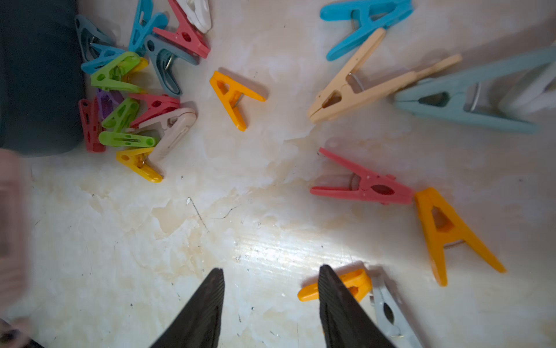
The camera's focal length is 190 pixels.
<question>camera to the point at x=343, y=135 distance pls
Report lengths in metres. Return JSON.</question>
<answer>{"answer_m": 0.132}</answer>
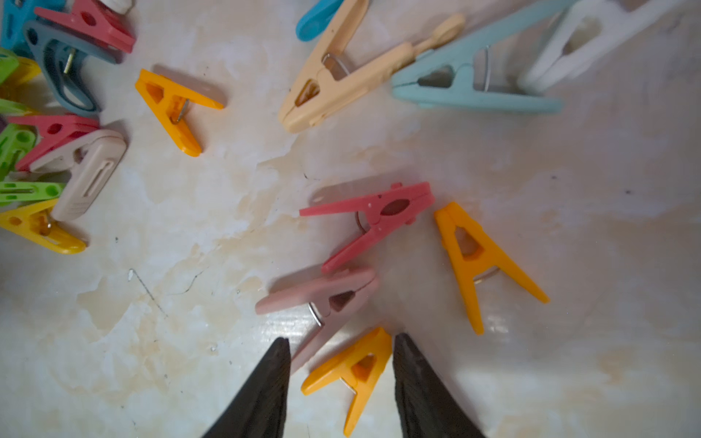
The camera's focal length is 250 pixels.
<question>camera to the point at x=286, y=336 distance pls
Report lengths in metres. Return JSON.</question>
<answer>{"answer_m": 0.130}</answer>
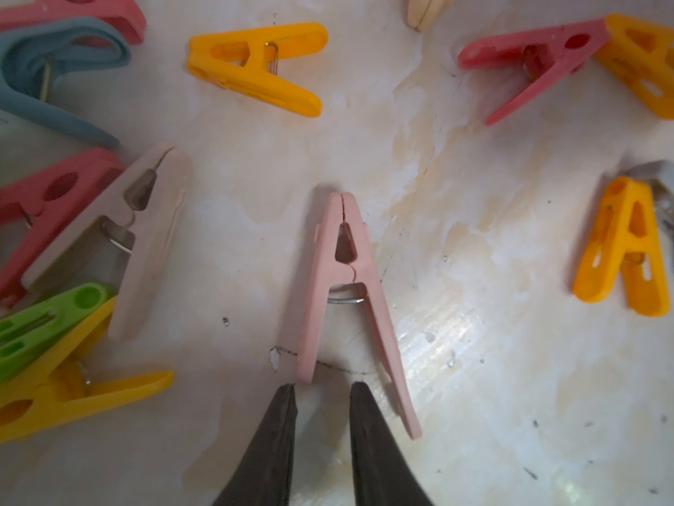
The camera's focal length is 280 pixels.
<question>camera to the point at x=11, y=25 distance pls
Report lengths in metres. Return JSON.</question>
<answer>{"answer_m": 0.078}</answer>
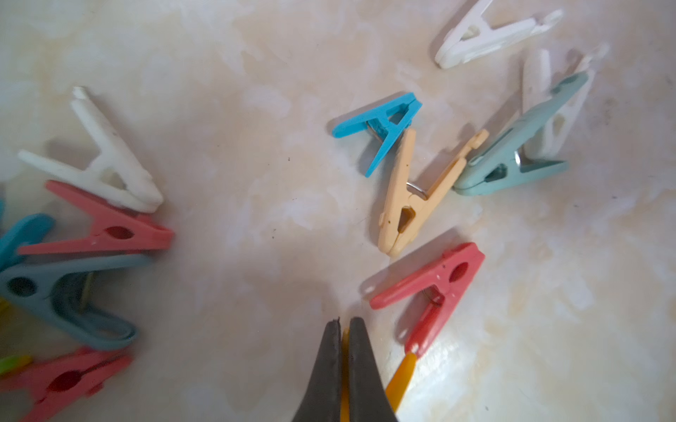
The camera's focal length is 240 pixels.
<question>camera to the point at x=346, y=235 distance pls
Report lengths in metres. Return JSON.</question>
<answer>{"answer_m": 0.117}</answer>
